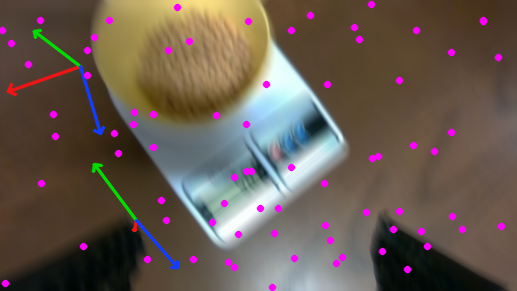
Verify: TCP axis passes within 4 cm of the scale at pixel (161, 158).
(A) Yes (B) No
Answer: B
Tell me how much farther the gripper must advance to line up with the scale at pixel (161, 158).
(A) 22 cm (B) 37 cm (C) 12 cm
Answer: C
